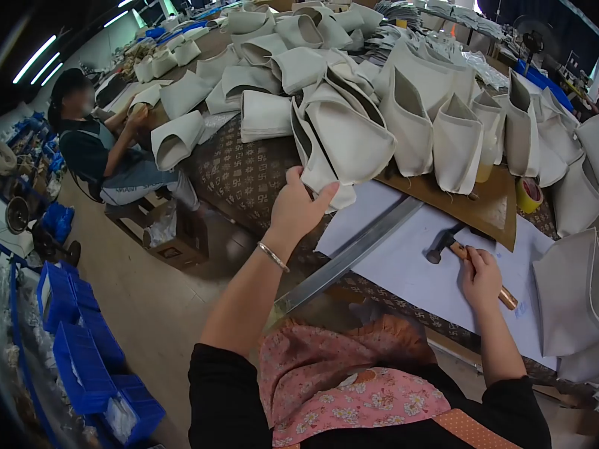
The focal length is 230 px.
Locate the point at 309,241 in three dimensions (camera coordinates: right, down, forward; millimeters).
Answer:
(20, 36, 477)

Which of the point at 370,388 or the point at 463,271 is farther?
the point at 463,271

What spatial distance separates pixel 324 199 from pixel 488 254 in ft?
1.144

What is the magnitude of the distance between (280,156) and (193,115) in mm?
353

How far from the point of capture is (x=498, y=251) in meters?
0.376

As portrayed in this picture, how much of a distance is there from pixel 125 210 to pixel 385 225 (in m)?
1.340

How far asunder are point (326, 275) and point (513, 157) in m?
0.582

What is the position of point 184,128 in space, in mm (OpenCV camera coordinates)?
(-360, -298, 608)

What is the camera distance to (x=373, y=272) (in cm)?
41.3

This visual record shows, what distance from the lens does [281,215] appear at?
33.4 centimetres

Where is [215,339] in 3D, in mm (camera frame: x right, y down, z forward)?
(-119, 160, 279)

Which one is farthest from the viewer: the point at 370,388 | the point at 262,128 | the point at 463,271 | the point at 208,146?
the point at 208,146

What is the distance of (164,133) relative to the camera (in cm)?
60.3

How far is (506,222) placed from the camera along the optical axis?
35.6cm

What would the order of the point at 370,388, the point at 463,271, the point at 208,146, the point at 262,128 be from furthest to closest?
the point at 208,146 → the point at 262,128 → the point at 463,271 → the point at 370,388

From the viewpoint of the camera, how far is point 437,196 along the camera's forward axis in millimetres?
430

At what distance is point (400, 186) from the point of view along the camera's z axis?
0.454 metres

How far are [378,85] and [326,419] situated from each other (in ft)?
2.517

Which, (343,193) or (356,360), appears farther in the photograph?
(356,360)

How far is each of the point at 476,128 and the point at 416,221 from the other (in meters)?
0.230

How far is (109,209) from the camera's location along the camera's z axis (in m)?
1.025

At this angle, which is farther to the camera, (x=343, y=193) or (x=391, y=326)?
(x=391, y=326)

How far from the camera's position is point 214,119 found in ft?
2.304
